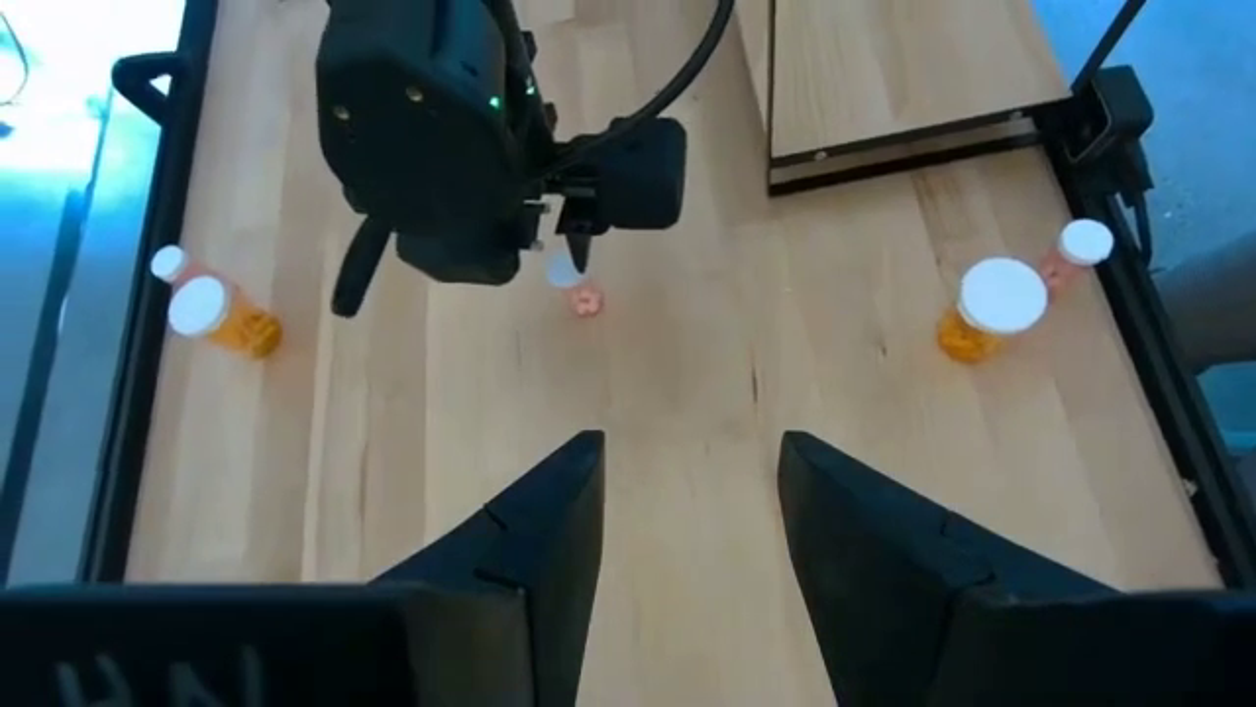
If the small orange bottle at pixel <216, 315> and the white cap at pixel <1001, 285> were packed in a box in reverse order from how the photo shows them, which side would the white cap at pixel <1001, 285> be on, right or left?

left

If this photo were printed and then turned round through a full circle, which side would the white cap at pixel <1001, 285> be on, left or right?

right

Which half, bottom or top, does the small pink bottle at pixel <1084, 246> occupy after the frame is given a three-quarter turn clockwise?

top

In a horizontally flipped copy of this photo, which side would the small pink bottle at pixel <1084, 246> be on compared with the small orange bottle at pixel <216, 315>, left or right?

left

